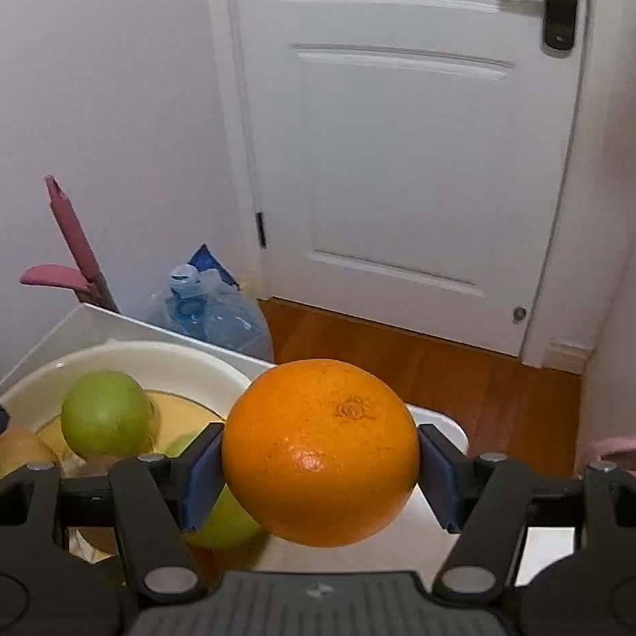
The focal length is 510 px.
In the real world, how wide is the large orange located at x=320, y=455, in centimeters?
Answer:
approximately 4.8 centimeters
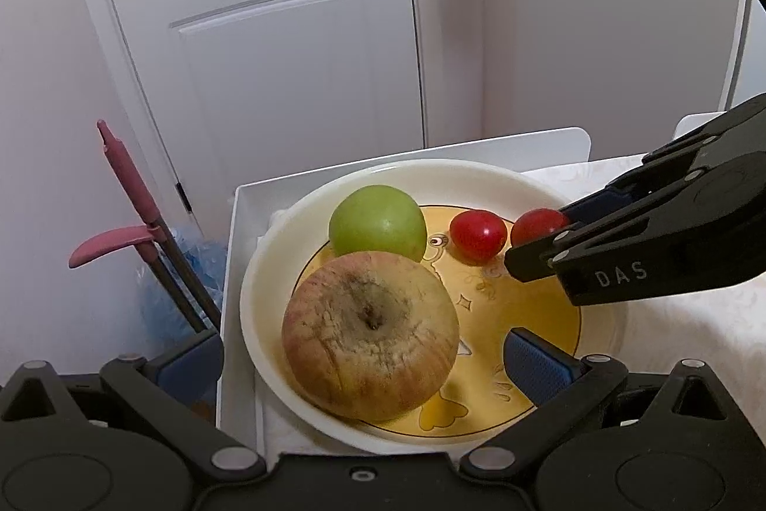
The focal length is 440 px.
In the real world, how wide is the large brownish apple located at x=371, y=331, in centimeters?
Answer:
approximately 6.8 centimeters
